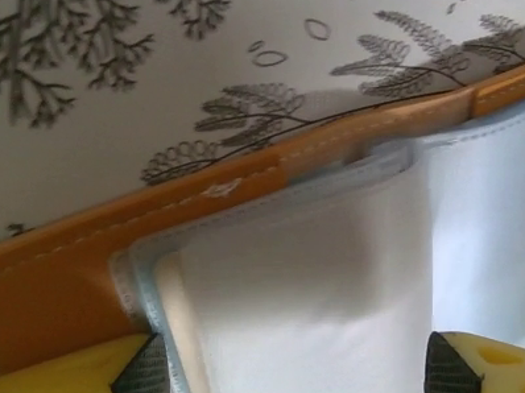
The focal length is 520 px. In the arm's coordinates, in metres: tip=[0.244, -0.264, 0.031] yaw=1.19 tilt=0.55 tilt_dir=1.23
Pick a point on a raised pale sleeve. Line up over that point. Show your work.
Raised pale sleeve: at (309, 300)
Going straight down, the gripper lands at: (276, 331)
Error right in the picture ≈ 0.008 m
Error up in the picture ≈ 0.005 m
Picture right, in the arm's axes = (cos(yaw), sin(yaw)) = (cos(1.19), sin(1.19)) = (0.372, 0.928)
Picture up, in the arm's axes = (-sin(yaw), cos(yaw)) = (-0.928, 0.372)
Move = error right × picture right + error up × picture up = 0.008 × (0.372, 0.928) + 0.005 × (-0.928, 0.372) = (-0.002, 0.009) m
Goal = tip + move = (0.244, -0.264) + (-0.002, 0.009) = (0.242, -0.255) m
Distance to move = √((-0.002)² + 0.009²) = 0.009 m
Already lined up (within 0.02 m)? 0.009 < 0.02, so yes
